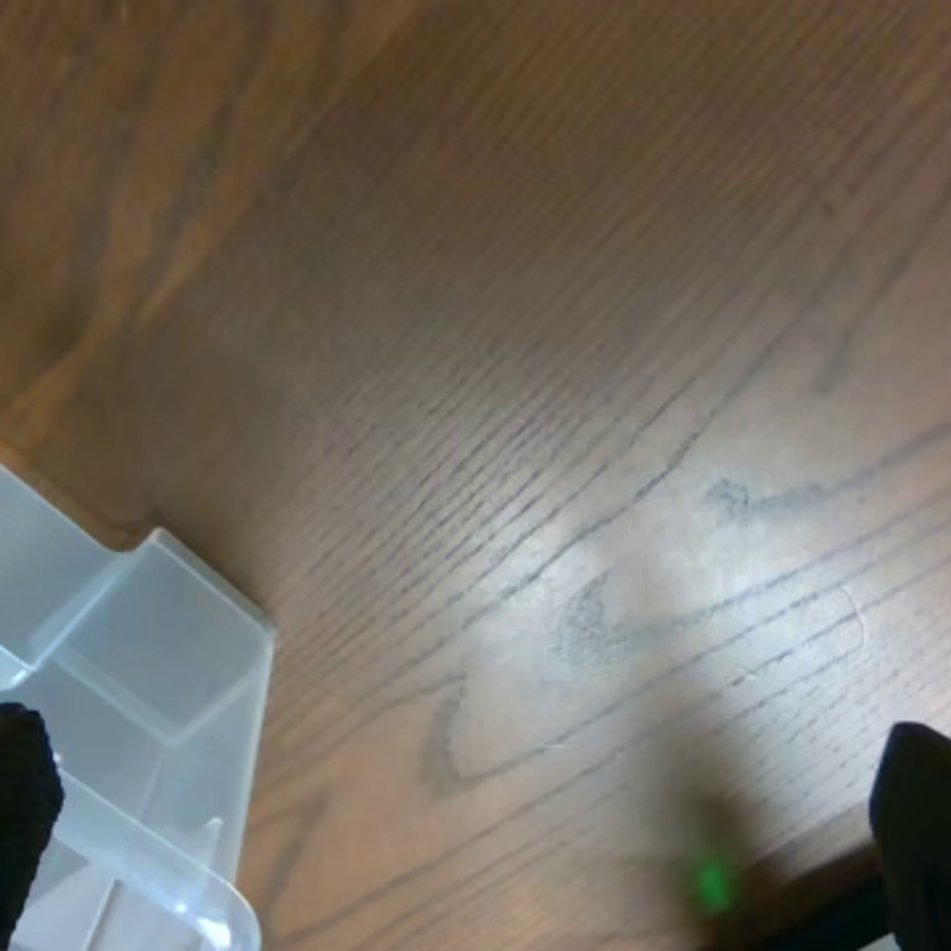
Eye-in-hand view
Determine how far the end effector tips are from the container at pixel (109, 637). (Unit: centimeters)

28.1 centimeters

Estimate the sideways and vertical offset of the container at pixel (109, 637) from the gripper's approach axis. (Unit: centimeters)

left: 13.7 centimeters / down: 13.0 centimeters

